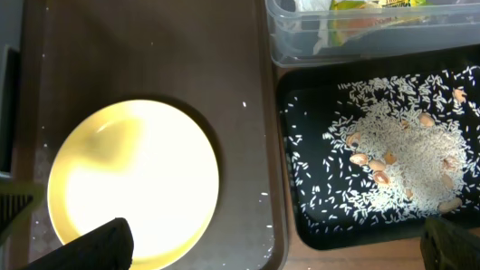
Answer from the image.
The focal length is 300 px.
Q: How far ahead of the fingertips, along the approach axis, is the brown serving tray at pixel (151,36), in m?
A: 0.313 m
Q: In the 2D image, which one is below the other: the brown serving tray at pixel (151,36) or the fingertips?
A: The fingertips
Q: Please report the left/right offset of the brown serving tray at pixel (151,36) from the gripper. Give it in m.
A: 0.152 m to the left
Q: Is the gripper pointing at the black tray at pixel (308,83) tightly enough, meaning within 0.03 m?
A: No
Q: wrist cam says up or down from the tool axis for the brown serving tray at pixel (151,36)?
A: Up
